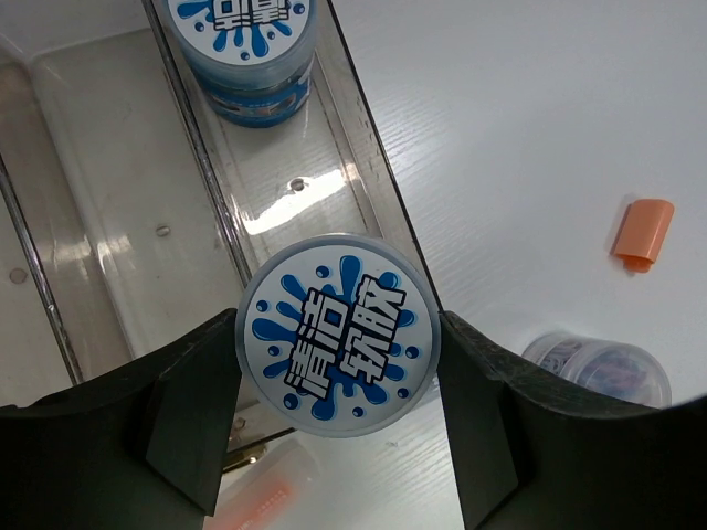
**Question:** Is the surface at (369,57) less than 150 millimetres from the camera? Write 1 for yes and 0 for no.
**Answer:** 0

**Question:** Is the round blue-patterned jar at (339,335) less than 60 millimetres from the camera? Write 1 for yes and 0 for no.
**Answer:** 0

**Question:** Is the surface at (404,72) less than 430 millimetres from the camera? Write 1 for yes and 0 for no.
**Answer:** 1

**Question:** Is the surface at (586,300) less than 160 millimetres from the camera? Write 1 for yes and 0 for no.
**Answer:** 0

